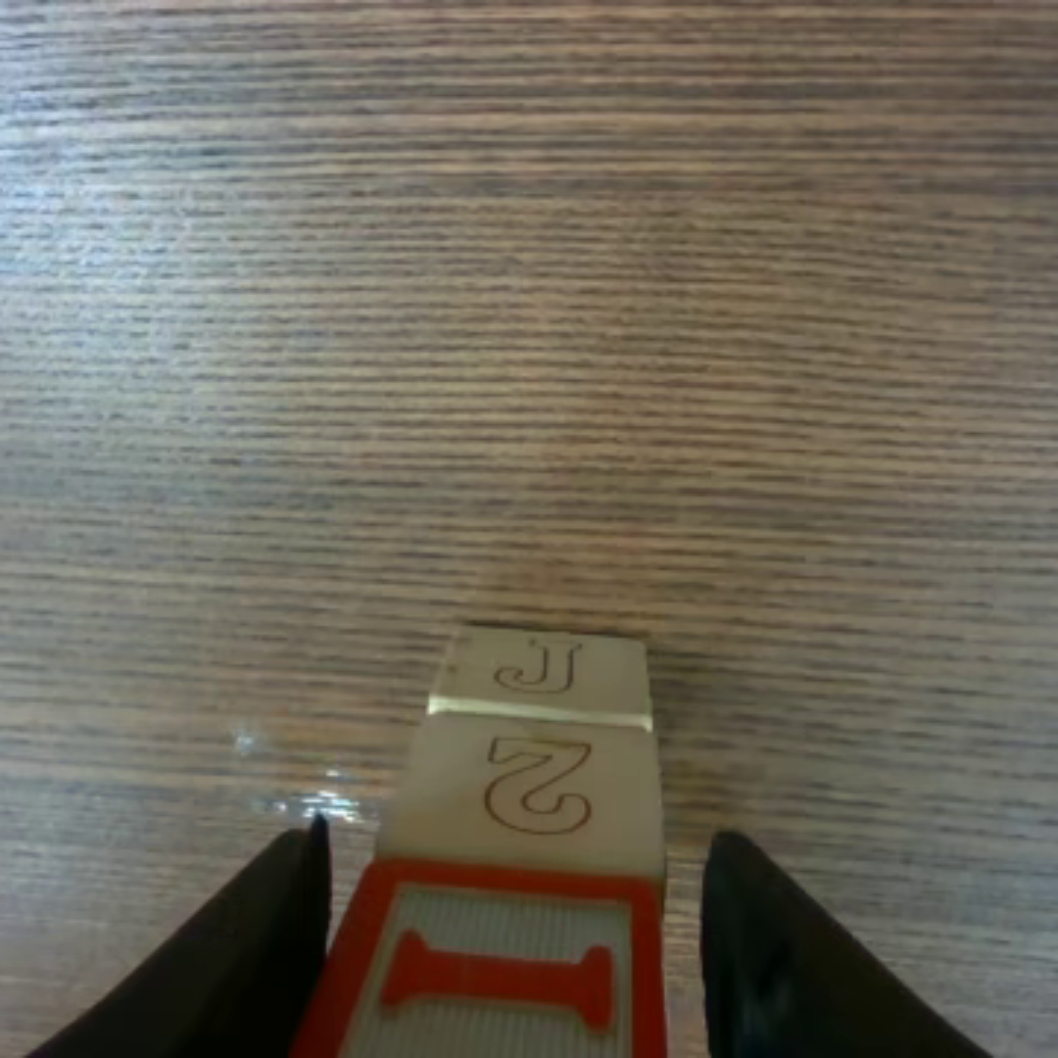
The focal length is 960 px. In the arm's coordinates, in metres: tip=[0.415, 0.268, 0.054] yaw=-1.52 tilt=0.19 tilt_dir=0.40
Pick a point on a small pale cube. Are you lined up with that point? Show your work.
Small pale cube: pixel (512, 674)
Spot straight below the gripper: (512, 877)
Error right in the picture ≈ -0.003 m
Error up in the picture ≈ 0.003 m
Picture right, in the arm's axes = (cos(yaw), sin(yaw)) = (cos(-1.52), sin(-1.52)) = (0.051, -0.999)
Picture up, in the arm's axes = (-sin(yaw), cos(yaw)) = (0.999, 0.051)
Move = error right × picture right + error up × picture up = -0.003 × (0.051, -0.999) + 0.003 × (0.999, 0.051) = (0.003, 0.003) m
Target = tip + move = (0.415, 0.268) + (0.003, 0.003) = (0.418, 0.271) m
Distance to move = √(0.003² + 0.003²) = 0.004 m
Lined up (within 0.02 m)? 0.004 < 0.02, so yes
